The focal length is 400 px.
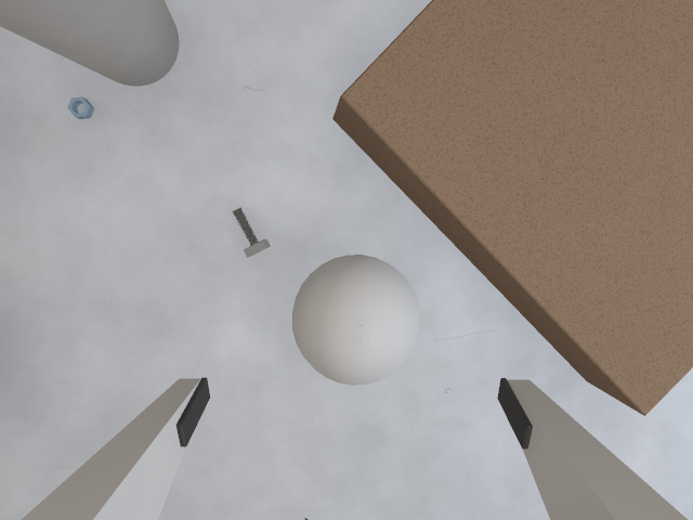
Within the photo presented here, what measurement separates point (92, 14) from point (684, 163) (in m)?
0.27

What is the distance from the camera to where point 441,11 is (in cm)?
18.0

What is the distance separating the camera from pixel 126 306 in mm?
227

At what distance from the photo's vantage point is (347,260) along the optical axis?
19.6 centimetres

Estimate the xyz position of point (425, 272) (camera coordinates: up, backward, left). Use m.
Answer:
(-0.008, -0.244, -0.048)

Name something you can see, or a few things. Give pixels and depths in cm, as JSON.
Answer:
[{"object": "nut", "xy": [75, 107], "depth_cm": 20.9}, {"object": "bolt", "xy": [250, 235], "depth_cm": 22.1}, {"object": "box", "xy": [553, 167], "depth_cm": 19.6}, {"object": "ball", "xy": [356, 320], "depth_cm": 17.5}]

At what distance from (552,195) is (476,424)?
6.09 inches

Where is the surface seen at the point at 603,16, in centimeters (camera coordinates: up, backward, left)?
(11.6, -18.9, -12.3)

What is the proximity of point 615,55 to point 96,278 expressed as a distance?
0.963 feet

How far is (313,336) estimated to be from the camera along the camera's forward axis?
0.597ft

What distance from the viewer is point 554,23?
0.19 meters

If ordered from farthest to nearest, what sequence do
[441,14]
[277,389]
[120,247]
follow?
[277,389] > [120,247] > [441,14]

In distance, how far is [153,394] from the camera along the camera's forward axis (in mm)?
235

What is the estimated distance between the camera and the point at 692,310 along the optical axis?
0.21 meters

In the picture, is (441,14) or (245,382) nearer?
(441,14)

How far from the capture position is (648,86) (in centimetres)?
19.6

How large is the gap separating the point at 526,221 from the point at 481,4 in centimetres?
10.3

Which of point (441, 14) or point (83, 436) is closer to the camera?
point (441, 14)
